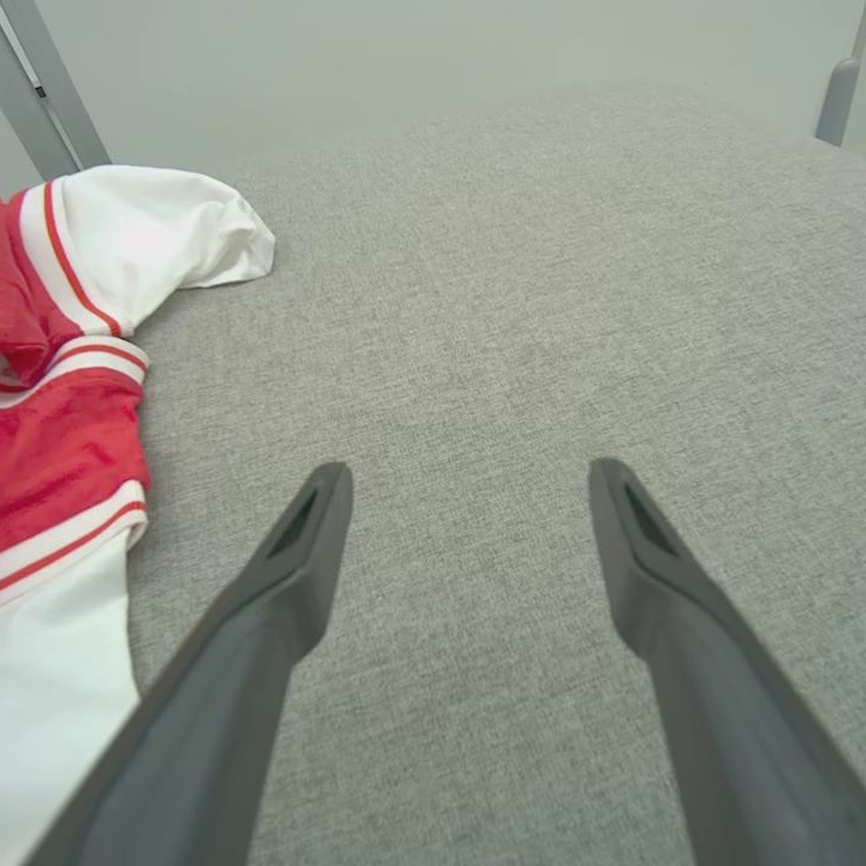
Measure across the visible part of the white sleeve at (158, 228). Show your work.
Real size ≈ 7.4 cm
Edge pixels: (77, 263), (238, 194)
Size in pixels = √((238 − 77)² + (263 − 194)²) = 175 px
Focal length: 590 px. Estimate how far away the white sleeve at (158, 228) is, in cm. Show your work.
Depth = focal length × real size ÷ size in pixels = 590 × 7.4 ÷ 175 = 24.9 cm
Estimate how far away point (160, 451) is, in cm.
19.7
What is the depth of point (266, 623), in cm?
7.4
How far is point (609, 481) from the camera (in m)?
0.096
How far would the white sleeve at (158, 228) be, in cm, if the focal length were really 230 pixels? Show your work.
Depth = focal length × real size ÷ size in pixels = 230 × 7.4 ÷ 175 = 9.7 cm
